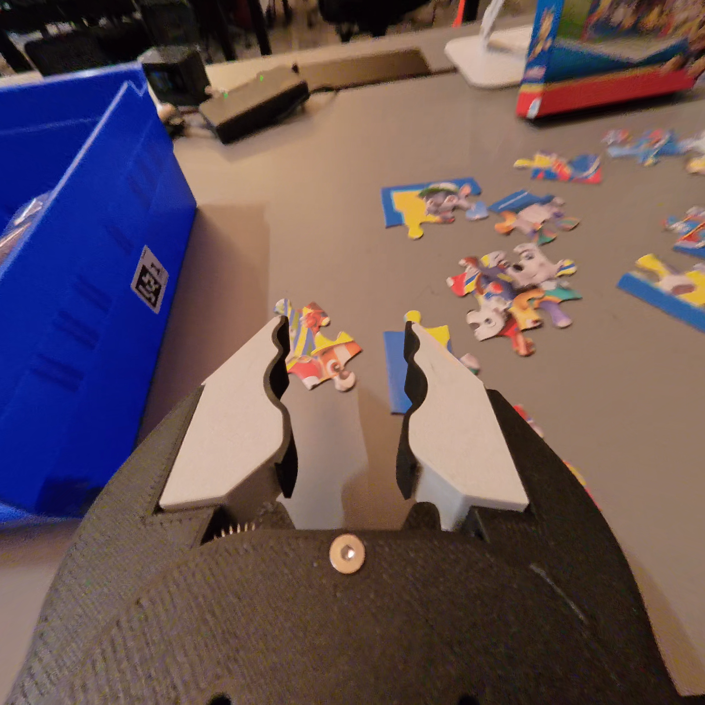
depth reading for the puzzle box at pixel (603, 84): 29.0cm.
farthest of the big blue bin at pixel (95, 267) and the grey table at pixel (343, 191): The grey table.
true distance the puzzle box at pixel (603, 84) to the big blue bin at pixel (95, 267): 46.0cm.
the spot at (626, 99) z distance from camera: 32.4cm.
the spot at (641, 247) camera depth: 22.1cm.
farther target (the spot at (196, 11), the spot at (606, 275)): The spot at (196, 11).
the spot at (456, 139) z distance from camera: 31.8cm.
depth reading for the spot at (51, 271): 13.2cm.
